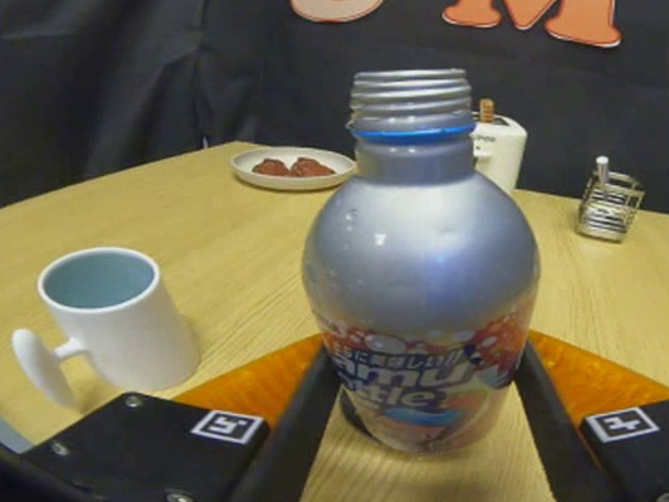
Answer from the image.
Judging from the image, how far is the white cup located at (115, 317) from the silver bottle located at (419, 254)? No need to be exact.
164 millimetres

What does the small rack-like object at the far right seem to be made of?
It seems to be made of shiny metal wire.

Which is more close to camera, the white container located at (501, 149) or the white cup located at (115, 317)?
The white cup

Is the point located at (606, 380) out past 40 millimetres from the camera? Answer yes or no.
Yes

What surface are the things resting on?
They are resting on a light wood-grain table.

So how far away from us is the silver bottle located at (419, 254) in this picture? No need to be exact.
90 millimetres

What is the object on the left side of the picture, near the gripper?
It is a white mug with a pale blue-green inside.

